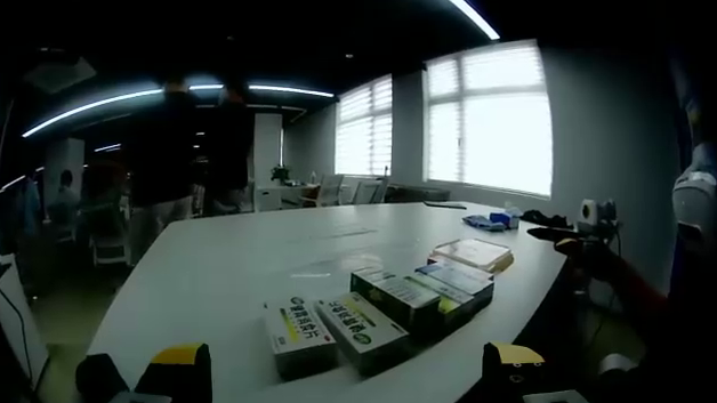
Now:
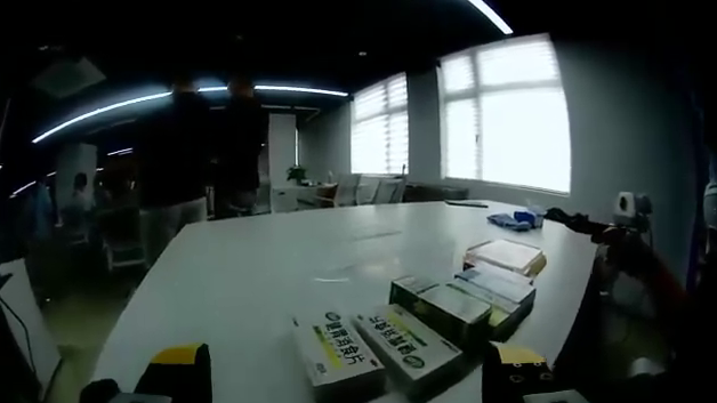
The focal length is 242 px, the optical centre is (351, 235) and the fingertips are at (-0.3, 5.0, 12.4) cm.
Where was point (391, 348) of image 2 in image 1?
[344, 327]
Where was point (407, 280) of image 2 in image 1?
[365, 271]
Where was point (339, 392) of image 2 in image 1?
[297, 362]
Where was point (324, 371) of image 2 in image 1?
[284, 343]
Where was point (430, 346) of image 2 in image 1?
[379, 327]
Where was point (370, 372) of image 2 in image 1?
[323, 345]
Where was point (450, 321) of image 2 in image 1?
[400, 307]
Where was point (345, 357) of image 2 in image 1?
[303, 332]
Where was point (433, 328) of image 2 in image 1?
[385, 312]
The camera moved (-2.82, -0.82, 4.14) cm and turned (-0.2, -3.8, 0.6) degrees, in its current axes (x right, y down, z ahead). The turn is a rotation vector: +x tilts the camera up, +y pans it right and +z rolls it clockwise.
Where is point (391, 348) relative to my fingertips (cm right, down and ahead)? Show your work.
Match in image 1: (344, 327)
Lens distortion: too large to triangulate
Estimated depth ≈ 20.9 cm
Right of the camera ≈ 3.8 cm
Down from the camera ≈ 10.7 cm
From the fingertips = (right, down, depth) - fingertips = (3.8, 10.7, 20.9) - (-0.3, 5.0, 12.4) = (4.1, 5.7, 8.5) cm
Between the fingers? no
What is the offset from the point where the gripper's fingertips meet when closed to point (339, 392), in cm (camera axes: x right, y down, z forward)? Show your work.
Match in image 1: (297, 362)
Lens distortion: too large to triangulate
Estimated depth ≈ 18.0 cm
Right of the camera ≈ -1.0 cm
Down from the camera ≈ 13.7 cm
From the fingertips = (right, down, depth) - fingertips = (-1.0, 13.7, 18.0) - (-0.3, 5.0, 12.4) = (-0.7, 8.7, 5.6) cm
Between the fingers? no
